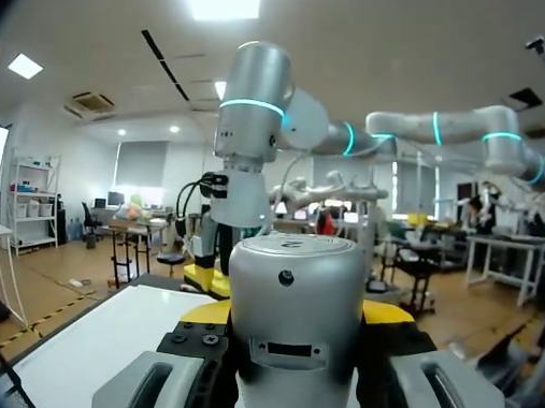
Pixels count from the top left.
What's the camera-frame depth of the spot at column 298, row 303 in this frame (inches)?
2.6 in
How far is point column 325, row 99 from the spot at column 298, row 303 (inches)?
138.5 in
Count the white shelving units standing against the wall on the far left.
One shelving unit.
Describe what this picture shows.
A wide-angle view of a bright lab or workshop, with a silver gripper in the foreground, a robot arm with glowing cyan rings behind it, and tables, shelves and equipment around the room.
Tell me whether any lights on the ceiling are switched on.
Yes, there are lit lights on the ceiling.
